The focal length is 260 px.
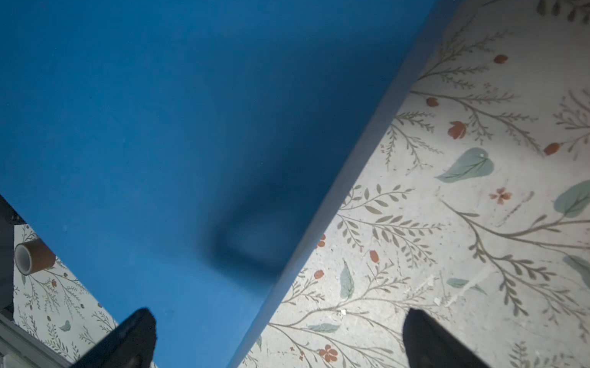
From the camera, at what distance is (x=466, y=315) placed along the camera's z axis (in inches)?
7.51

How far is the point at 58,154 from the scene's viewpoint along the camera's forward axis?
0.135 metres

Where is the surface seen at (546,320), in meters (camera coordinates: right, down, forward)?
(0.163, 0.083, 0.177)

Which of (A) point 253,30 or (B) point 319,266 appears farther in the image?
(B) point 319,266

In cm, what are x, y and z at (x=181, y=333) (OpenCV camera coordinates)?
(-5.3, 6.5, 11.8)

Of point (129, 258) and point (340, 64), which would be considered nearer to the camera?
point (340, 64)

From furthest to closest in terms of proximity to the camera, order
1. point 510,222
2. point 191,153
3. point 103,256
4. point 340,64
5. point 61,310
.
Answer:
point 61,310
point 510,222
point 103,256
point 191,153
point 340,64

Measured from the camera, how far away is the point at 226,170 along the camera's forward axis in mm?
102

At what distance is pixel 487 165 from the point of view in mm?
178

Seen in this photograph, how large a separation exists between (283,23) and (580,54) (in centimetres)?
18.8

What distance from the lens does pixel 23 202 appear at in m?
0.153

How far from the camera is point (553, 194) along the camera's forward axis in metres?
0.169

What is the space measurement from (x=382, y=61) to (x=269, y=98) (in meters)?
0.040

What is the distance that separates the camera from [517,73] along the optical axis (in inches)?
6.65

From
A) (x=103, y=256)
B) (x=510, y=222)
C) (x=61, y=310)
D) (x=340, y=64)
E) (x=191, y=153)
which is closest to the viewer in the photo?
(x=340, y=64)

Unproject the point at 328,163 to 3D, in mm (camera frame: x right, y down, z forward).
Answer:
(11, -7, 89)

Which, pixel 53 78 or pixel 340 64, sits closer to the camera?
pixel 340 64

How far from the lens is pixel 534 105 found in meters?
0.168

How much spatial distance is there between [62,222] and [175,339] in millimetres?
92

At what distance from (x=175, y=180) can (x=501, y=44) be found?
0.694ft

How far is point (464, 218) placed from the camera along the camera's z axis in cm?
18.6
